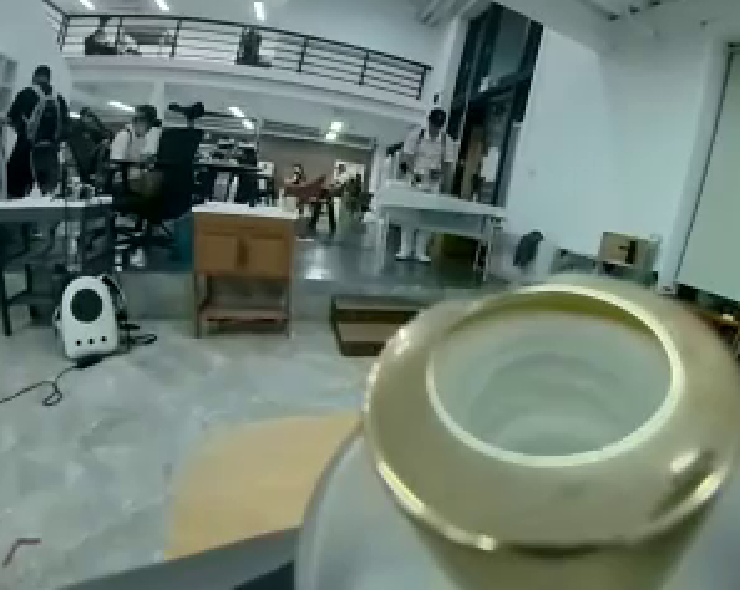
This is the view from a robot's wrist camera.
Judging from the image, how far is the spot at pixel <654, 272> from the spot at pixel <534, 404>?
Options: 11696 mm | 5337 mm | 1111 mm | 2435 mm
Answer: 2435 mm
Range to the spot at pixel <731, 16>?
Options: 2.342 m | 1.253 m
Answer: 1.253 m
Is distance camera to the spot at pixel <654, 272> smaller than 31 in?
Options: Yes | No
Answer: No
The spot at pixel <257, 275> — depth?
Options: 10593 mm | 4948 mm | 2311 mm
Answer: 2311 mm
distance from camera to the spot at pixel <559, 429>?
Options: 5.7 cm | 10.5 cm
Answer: 5.7 cm
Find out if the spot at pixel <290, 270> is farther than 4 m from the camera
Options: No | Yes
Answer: No
